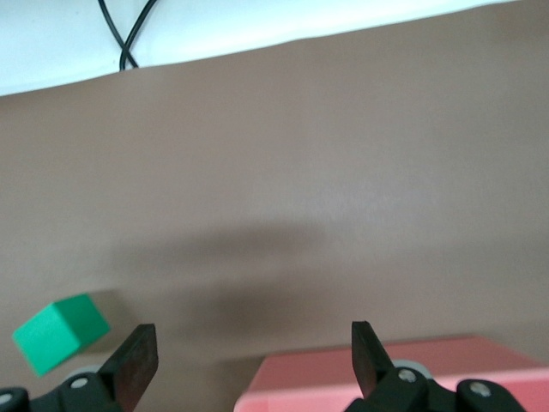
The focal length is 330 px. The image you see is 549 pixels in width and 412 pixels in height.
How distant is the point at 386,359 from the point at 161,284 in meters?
0.284

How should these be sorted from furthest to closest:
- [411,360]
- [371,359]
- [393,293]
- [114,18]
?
[114,18] > [393,293] > [411,360] > [371,359]

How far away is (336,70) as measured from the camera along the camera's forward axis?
34.7cm

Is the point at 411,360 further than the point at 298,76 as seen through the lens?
No

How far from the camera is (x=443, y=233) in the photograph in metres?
0.332

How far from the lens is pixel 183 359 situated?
34.4 centimetres

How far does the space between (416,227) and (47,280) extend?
396 mm

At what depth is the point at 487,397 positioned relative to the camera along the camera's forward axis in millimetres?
91

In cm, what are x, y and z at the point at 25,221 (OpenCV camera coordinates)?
(-27.8, 1.5, 36.3)

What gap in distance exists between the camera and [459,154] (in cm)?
33.4

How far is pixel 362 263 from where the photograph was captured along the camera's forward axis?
1.101ft

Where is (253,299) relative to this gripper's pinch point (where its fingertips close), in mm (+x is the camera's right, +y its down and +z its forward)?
(-13, 36, 178)

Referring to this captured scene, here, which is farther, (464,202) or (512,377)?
(464,202)

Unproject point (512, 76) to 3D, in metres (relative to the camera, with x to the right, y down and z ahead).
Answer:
(0.240, -0.133, 0.334)

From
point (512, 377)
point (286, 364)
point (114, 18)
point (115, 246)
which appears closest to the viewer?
point (512, 377)

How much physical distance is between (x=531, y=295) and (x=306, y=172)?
0.823ft

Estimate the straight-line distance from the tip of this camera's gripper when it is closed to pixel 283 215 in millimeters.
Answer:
188

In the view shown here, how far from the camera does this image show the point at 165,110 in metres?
0.359

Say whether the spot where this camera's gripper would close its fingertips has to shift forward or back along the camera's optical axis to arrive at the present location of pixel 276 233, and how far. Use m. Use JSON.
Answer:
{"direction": "forward", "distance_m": 0.180}

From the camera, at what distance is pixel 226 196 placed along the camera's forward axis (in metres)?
0.349

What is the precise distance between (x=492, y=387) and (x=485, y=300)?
274mm

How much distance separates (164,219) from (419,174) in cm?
26.9

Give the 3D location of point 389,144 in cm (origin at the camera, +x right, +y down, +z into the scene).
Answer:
(11.6, -6.4, 34.0)

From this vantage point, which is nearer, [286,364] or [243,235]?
[286,364]

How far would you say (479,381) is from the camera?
0.320 ft

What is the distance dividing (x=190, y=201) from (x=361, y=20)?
0.265 meters

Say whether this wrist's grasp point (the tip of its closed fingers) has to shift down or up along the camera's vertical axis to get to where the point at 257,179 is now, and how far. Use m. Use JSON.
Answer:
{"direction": "up", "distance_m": 0.089}
